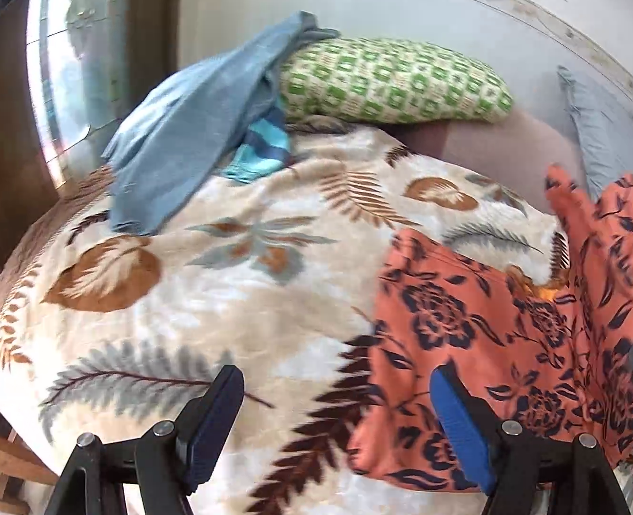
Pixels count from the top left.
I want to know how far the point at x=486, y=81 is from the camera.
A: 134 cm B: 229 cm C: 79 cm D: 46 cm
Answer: D
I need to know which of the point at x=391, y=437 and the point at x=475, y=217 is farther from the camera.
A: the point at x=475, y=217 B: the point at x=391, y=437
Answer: A
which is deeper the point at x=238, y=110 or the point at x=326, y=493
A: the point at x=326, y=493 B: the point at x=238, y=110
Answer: B
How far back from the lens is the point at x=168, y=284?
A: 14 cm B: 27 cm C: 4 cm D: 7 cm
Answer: B
